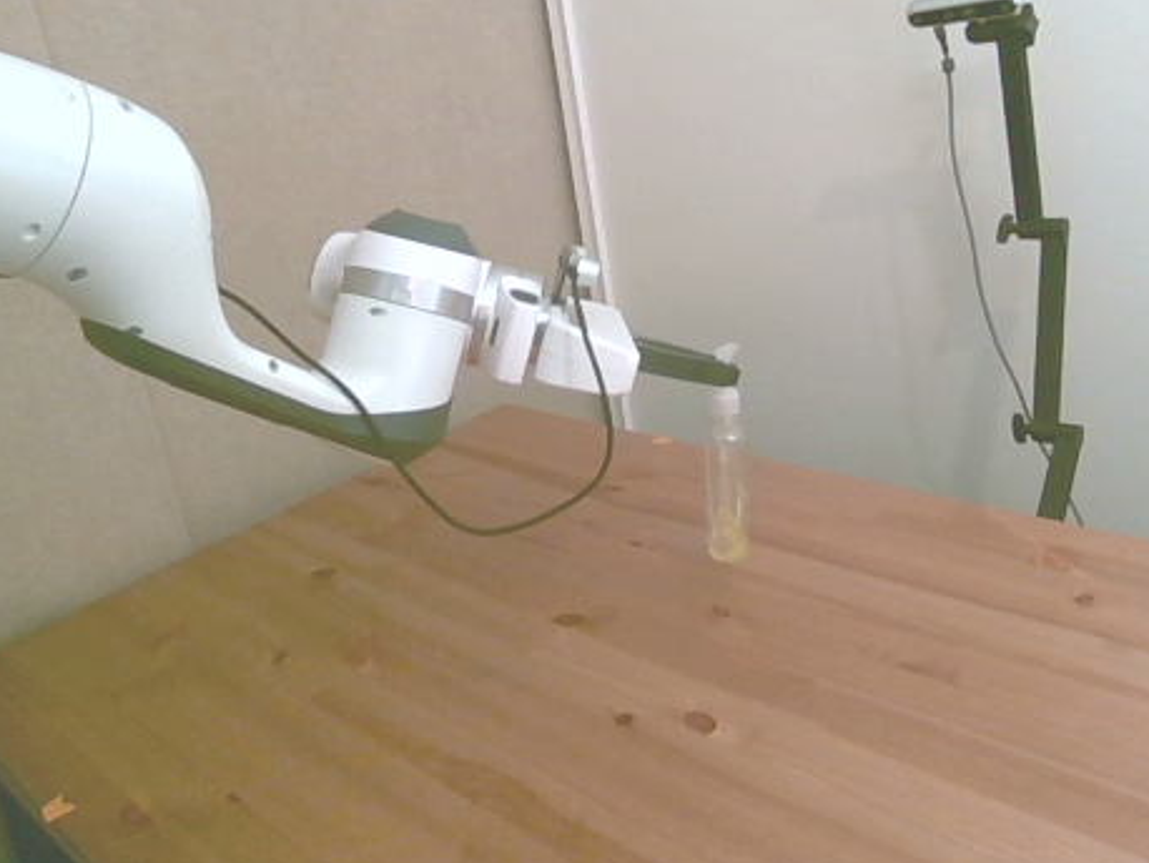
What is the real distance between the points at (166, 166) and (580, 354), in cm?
31.5
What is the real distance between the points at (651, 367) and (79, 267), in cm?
43.7
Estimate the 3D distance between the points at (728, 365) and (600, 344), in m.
0.150
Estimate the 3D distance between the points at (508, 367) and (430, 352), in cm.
7.4
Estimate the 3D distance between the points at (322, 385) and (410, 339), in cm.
6.6
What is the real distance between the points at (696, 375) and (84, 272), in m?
0.470
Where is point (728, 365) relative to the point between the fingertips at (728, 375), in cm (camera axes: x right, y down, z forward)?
-0.1, -0.9, -1.1
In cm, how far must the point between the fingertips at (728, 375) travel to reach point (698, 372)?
3.2
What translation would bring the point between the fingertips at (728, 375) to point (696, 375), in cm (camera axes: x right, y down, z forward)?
-2.9, -0.1, -1.7
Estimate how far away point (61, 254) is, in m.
0.497
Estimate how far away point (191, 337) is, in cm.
56.2
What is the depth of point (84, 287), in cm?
51.9
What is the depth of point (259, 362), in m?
0.607
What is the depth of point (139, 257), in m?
0.521
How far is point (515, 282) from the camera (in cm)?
78.7
